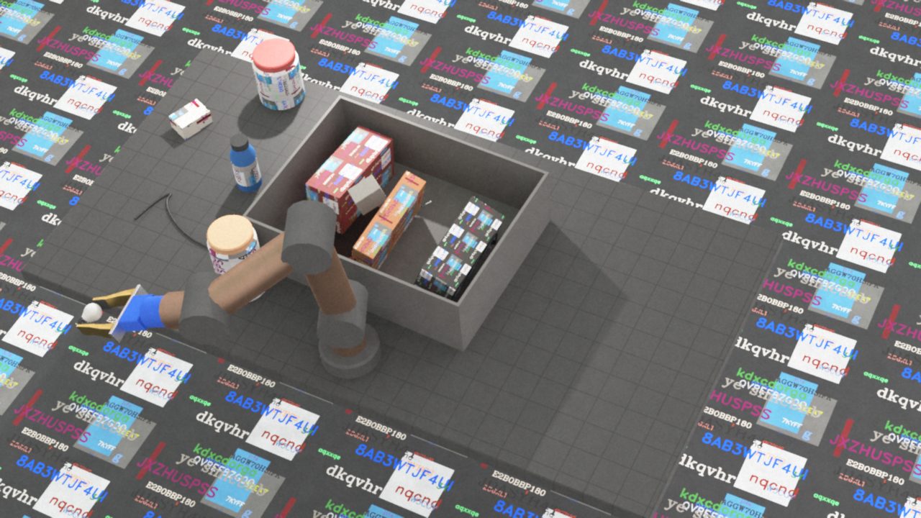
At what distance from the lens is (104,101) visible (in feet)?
12.718

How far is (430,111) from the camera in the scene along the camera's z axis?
3.784 m

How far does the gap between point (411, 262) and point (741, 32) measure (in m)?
1.595

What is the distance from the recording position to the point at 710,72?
12.478ft

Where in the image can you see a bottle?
(245, 164)

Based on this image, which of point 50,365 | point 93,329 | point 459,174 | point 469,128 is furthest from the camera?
point 469,128

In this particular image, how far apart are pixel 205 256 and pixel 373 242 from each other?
315 millimetres

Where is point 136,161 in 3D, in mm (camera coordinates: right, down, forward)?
(-572, -172, 2787)

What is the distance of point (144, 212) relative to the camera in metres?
2.711

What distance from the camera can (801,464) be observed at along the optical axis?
10.251 ft

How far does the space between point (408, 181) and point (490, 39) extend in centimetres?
141.9

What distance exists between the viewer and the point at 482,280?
2.449 meters

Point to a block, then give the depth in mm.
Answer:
[367, 194], 2545 mm

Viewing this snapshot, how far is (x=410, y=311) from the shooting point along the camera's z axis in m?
2.480

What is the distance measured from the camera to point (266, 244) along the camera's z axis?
89.37 inches

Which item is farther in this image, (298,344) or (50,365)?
(50,365)

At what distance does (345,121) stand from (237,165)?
0.204m

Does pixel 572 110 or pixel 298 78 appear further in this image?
pixel 572 110

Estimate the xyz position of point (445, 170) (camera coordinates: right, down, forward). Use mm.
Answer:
(-26, -151, 2684)
